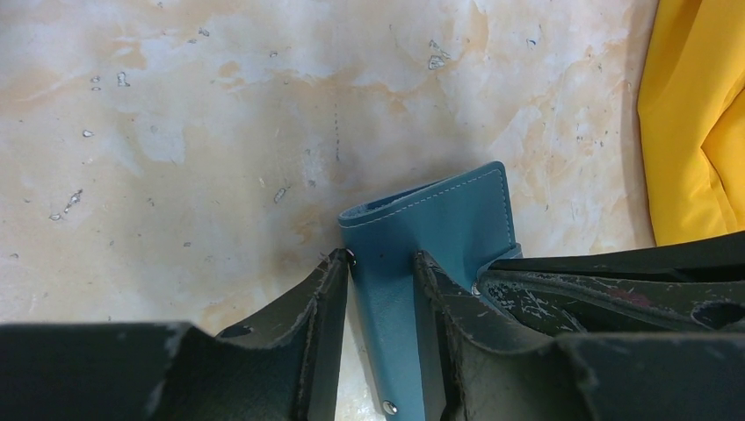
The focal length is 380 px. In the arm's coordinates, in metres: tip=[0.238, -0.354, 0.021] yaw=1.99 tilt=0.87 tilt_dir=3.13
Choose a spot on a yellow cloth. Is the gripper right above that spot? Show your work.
Yellow cloth: pixel (691, 96)
Spot straight below the gripper: (378, 259)
Error right in the image ≈ 0.175 m
Error up in the image ≈ 0.075 m
Image right, in the arm's axes = (cos(yaw), sin(yaw)) = (cos(1.99), sin(1.99)) = (-0.407, 0.913)
Image up, in the arm's axes = (-sin(yaw), cos(yaw)) = (-0.913, -0.407)
Move = error right × image right + error up × image up = 0.175 × (-0.407, 0.913) + 0.075 × (-0.913, -0.407) = (-0.140, 0.129) m
Goal = tip + move = (0.238, -0.354) + (-0.140, 0.129) = (0.098, -0.225) m
Length of the move = √((-0.140)² + 0.129²) = 0.190 m
Lined up (within 0.02 m)? 0.190 ≥ 0.02, so no
